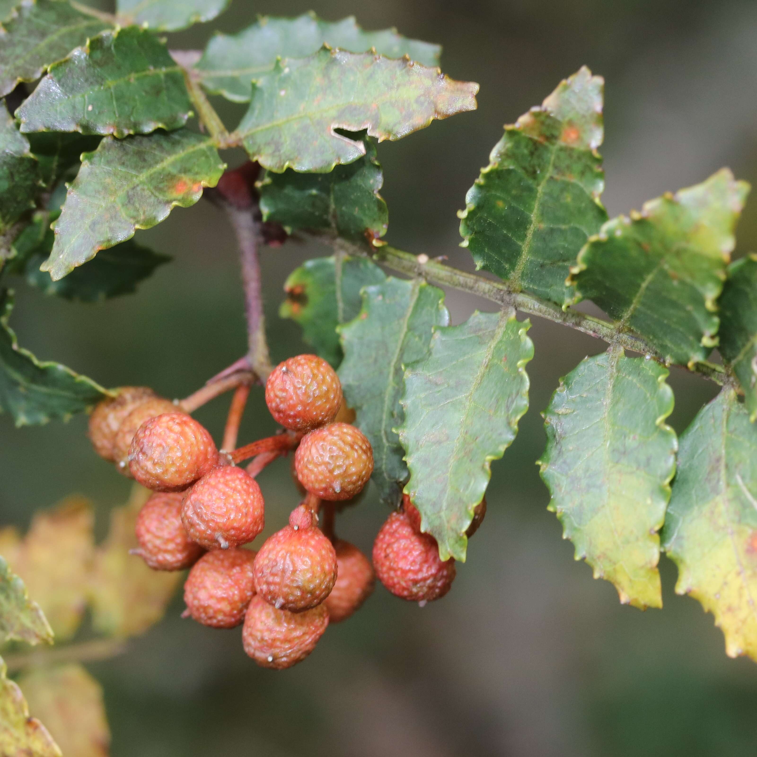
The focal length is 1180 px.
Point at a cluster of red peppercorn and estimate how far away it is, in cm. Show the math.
Position in the image: (235, 515)
Opposite edges: (92, 412), (428, 600)
Span in pixels = √((428 - 92)² + (600 - 412)²) = 385 px
Actual span ≈ 2.1 cm
Distance = focal length · actual span / span in pixels = 1180 · 2.1 / 385 = 6.4 cm
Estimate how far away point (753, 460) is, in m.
0.06
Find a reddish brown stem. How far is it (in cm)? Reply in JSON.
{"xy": [235, 416], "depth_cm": 7.1}
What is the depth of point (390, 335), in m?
0.07
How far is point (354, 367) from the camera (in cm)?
6.8
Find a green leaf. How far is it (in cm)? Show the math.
Position in the image: (612, 468)
Opposite edges: (605, 353), (624, 602)
Span in pixels = √((624 - 605)² + (602 - 353)²) = 250 px
Actual span ≈ 1.3 cm
Distance = focal length · actual span / span in pixels = 1180 · 1.3 / 250 = 6.1 cm
